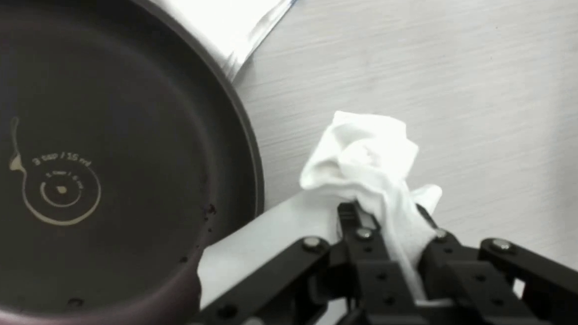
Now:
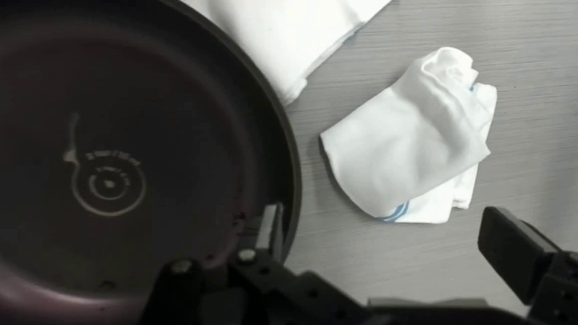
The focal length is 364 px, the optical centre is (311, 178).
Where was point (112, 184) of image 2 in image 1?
[65, 189]
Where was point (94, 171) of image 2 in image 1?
[44, 177]
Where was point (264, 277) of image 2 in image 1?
on the gripper
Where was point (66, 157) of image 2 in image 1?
[12, 166]
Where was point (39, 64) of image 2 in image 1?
out of view
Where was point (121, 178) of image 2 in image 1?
[73, 182]
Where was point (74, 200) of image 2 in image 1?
[26, 212]
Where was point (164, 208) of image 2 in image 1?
[126, 210]
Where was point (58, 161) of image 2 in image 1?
[5, 171]
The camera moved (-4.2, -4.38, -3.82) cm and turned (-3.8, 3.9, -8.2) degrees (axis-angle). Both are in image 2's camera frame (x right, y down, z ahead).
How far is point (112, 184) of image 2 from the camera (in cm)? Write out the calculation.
In image 1: (65, 189)
Lens distortion: small
Corrected for the turn = (65, 189) rotated by (3.8, -3.9, 8.2) degrees = (29, 126)
Disparity in x = 29 - 112 = -83 px
Pixels from centre = 29 - 311 = -282 px
Depth = (focal length × move right - pixels from centre × move ahead) / disparity = (364 × (-4.2) - (-282) × (-3.82)) / (-83) = (-1528.8 - 1077.24) / (-83) = -2606.04 / (-83) = 31.4 cm
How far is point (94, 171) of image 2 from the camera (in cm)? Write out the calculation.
In image 1: (44, 177)
Lens distortion: small
Corrected for the turn = (44, 177) rotated by (3.8, -3.9, 8.2) degrees = (7, 110)
Disparity in x = 7 - 94 = -87 px
Pixels from centre = 7 - 311 = -304 px
Depth = (focal length × move right - pixels from centre × move ahead) / disparity = (364 × (-4.2) - (-304) × (-3.82)) / (-87) = (-1528.8 - 1161.28) / (-87) = -2690.08 / (-87) = 30.9 cm
